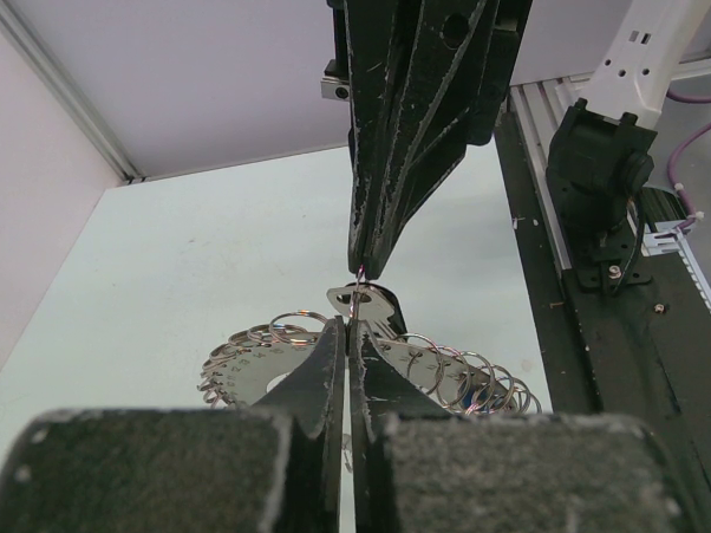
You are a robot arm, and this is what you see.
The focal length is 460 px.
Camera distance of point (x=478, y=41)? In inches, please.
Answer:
It's roughly 6.3 inches from the lens.
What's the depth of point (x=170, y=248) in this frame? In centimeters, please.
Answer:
69.7 centimeters or so.
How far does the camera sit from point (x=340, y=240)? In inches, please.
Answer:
I'd estimate 24.5 inches.
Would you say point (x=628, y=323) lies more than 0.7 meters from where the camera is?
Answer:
nope
